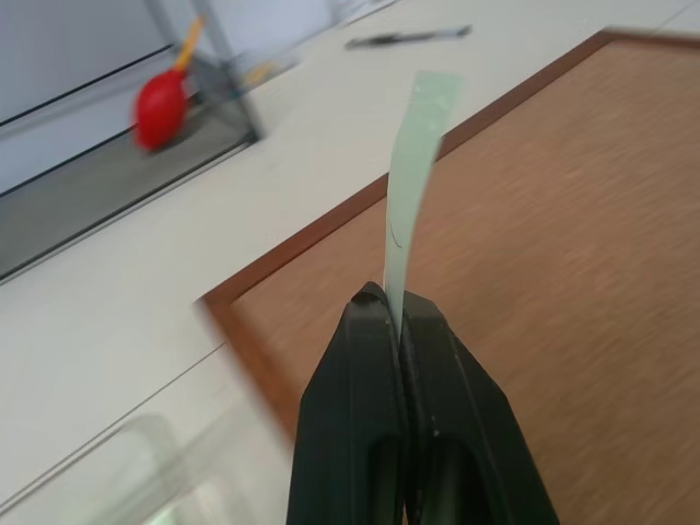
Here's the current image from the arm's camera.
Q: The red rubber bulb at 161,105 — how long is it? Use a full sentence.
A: Judging from the image, the red rubber bulb at 161,105 is about 6.8 cm long.
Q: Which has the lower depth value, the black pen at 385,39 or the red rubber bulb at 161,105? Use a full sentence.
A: Between the black pen at 385,39 and the red rubber bulb at 161,105, the one more in the foreground is the red rubber bulb.
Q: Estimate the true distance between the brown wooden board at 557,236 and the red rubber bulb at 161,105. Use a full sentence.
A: Going straight from the brown wooden board at 557,236 to the red rubber bulb at 161,105 covers 37.3 cm.
